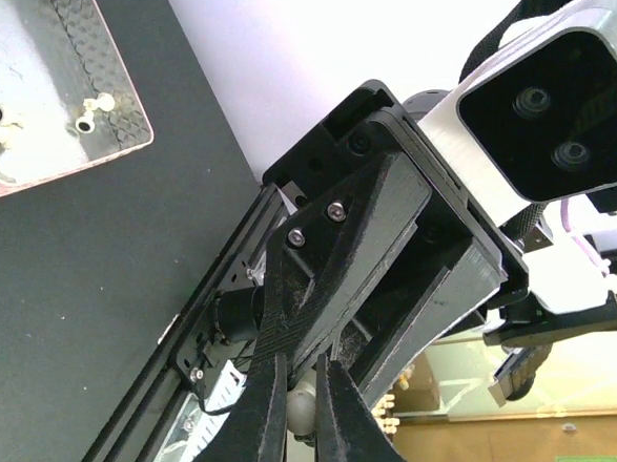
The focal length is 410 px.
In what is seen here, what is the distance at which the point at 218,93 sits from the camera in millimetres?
679

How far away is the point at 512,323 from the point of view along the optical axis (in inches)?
17.55

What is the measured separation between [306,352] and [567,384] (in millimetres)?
3918

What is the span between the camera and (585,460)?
2940 mm

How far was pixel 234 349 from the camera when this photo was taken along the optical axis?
0.518 meters

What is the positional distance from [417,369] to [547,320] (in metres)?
3.504

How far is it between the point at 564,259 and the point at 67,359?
40.2 centimetres

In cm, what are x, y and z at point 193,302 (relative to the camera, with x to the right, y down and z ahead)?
(-13.3, 8.4, 47.5)

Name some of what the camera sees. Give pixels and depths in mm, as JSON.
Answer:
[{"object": "pink perforated tray", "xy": [120, 100], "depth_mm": 399}]

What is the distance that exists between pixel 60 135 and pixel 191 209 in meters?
0.182

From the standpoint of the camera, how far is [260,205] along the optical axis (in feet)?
2.232

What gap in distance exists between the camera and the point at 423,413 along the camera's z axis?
3829 mm

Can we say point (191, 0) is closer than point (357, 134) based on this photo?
No

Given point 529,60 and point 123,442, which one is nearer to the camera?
point 529,60

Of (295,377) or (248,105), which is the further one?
(248,105)

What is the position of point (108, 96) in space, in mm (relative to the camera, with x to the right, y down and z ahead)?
(-195, -132, 397)

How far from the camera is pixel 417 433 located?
375.4 cm

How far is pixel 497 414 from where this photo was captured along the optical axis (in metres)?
3.607
